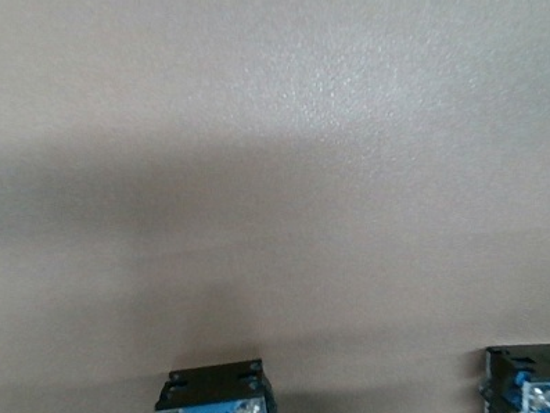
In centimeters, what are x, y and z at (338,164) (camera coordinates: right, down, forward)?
(1.9, -1.3, 16.9)

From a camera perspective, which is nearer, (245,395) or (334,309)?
(245,395)

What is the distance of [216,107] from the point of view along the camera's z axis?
0.165 m

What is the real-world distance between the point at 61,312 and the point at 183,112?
77 millimetres

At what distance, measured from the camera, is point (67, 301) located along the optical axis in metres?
0.171

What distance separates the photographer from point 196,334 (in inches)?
6.87

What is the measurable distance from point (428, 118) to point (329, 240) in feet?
0.156

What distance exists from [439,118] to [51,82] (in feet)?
0.387

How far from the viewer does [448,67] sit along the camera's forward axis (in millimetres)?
167

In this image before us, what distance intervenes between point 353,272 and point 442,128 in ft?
0.170

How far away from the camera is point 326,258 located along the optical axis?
0.173 metres

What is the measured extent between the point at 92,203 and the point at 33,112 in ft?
0.106

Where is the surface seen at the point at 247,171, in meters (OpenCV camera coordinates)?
(-0.009, -0.011, 0.168)

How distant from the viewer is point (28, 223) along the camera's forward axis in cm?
16.7

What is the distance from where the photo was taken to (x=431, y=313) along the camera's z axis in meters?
0.176

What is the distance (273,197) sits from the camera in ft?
0.556

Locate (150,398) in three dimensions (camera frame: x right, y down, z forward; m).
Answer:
(-0.043, 0.066, 0.177)

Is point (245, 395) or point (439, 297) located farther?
point (439, 297)

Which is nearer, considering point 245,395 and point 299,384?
point 245,395

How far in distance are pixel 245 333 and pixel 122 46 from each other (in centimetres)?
9.7

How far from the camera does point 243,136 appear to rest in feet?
0.547
